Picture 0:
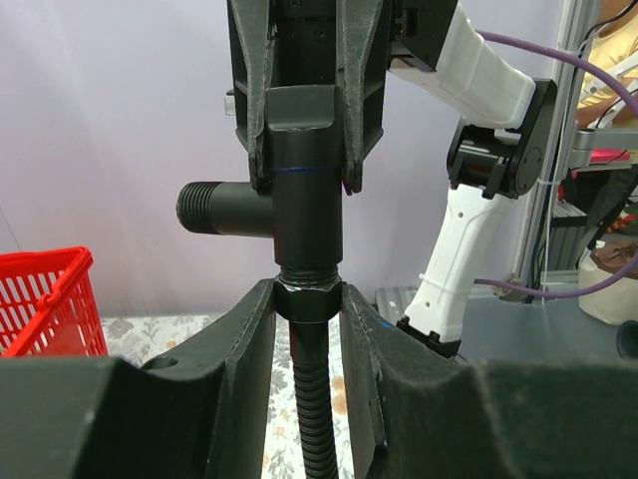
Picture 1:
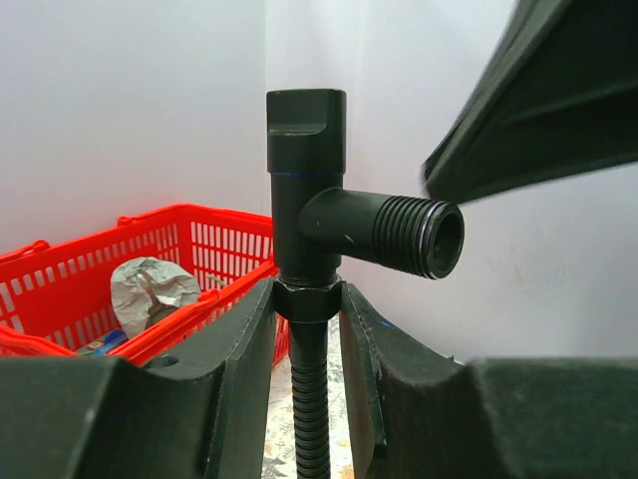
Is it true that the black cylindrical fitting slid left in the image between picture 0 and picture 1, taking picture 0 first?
no
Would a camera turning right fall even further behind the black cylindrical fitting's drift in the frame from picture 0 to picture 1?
no
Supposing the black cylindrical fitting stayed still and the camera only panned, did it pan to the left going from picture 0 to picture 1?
yes
